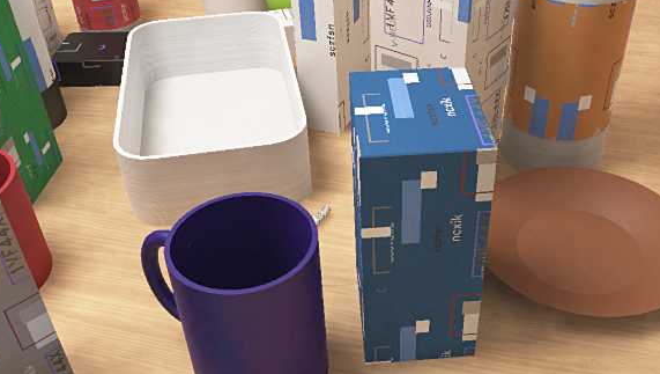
What is the distance between the camera and the spot at pixel [445, 97]?
=> 39.2 centimeters
What is the distance between the camera and the box located at [330, 12]?
=> 58.5 centimeters
What is the distance between the camera and the mug located at [253, 329]?
=> 36.8 centimeters
What is the distance between the camera and the plate located at [590, 242]?
=> 52.0 centimeters
What is the distance between the camera and the spot at pixel [527, 363]?
=> 44.2 centimeters
What is the distance between the camera and the spot at pixel [298, 307]?
=> 37.6 centimeters
